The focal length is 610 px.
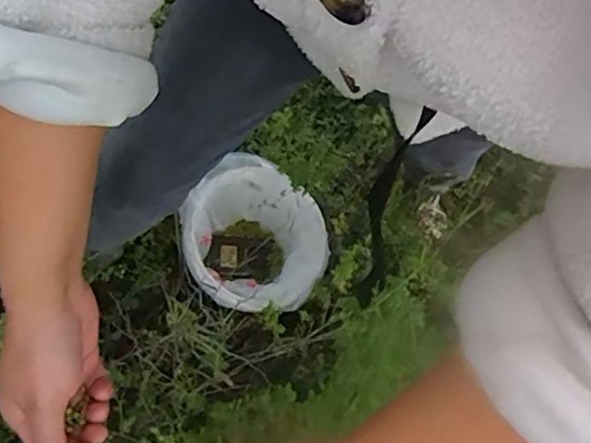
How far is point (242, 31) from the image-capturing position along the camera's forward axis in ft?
1.896

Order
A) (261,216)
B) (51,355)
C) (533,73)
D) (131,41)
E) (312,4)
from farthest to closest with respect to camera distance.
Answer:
(261,216) > (51,355) > (131,41) > (312,4) > (533,73)

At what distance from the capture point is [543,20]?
0.662 feet

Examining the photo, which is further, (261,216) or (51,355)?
(261,216)

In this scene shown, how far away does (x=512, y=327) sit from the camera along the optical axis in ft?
0.965

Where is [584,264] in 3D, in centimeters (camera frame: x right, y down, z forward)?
(12.4, 1.9, 27.4)

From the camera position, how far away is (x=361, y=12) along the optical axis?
0.694ft

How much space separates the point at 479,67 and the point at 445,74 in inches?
0.46

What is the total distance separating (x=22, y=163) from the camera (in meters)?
0.308

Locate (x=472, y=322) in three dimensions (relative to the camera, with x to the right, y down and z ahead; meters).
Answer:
(0.090, 0.052, 0.320)

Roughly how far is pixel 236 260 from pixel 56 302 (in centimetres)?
81.1

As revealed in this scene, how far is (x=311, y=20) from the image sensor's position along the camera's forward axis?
0.792 ft

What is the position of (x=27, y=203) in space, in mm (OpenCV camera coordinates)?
(-141, -10, 314)

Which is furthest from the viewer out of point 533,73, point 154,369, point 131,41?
point 154,369

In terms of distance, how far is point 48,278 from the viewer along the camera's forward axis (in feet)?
1.089

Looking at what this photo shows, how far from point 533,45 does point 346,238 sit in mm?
774

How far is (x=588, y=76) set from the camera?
0.198 metres

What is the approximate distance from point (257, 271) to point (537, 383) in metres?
0.902

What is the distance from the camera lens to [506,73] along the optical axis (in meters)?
0.212

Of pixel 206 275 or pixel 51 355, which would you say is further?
pixel 206 275

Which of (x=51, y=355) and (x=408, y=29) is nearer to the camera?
(x=408, y=29)

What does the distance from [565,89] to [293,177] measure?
0.807 metres

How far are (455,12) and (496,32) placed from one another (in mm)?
15
